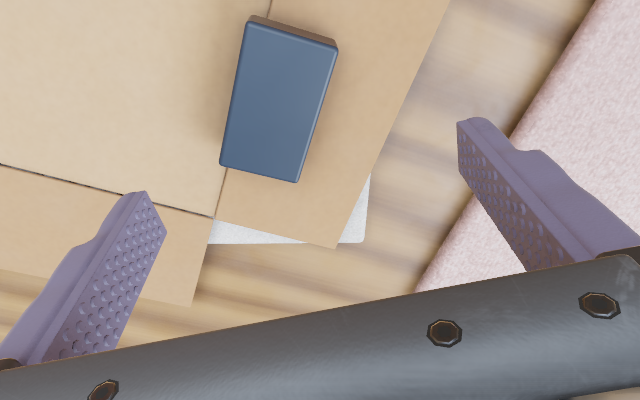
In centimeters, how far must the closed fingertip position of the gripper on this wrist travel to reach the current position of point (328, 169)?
15.4

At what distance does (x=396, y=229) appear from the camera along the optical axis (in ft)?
1.172

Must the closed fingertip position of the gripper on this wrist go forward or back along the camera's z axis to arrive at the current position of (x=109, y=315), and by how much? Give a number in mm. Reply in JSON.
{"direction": "back", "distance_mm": 36}

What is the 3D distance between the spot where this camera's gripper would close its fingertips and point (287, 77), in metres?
0.111

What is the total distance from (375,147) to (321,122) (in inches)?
1.69

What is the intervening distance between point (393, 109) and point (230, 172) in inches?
4.84

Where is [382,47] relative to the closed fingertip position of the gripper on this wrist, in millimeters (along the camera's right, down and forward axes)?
(45, -88, 109)

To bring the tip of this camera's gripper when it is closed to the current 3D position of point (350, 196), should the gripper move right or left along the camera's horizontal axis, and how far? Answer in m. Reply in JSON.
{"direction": "right", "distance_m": 0.029}

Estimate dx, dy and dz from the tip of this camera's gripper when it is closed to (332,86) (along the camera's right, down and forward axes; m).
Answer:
(0.014, -0.066, 0.121)

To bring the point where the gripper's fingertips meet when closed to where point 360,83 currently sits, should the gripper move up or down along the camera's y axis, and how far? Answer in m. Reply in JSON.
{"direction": "up", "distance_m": 0.068}

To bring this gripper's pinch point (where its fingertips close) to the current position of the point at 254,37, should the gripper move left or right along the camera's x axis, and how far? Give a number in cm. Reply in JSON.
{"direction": "left", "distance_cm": 3.0}

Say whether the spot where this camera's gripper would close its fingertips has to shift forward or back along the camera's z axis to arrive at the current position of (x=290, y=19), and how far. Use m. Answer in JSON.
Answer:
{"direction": "forward", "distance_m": 0.098}

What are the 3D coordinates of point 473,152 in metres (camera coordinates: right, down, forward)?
(0.047, -0.014, 0.129)

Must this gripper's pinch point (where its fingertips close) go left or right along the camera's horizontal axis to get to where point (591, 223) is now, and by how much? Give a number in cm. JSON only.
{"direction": "right", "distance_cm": 6.2}

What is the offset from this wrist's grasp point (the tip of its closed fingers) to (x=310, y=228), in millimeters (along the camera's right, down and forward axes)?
(-1, 30, 180)

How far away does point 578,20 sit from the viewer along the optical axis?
0.274 meters

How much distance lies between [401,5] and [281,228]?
17.9 centimetres

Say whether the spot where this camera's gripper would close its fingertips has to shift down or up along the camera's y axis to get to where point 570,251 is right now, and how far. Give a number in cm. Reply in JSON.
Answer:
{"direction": "down", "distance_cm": 1.7}

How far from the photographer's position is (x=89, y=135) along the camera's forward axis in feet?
0.940

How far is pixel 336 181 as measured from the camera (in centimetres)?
31.1
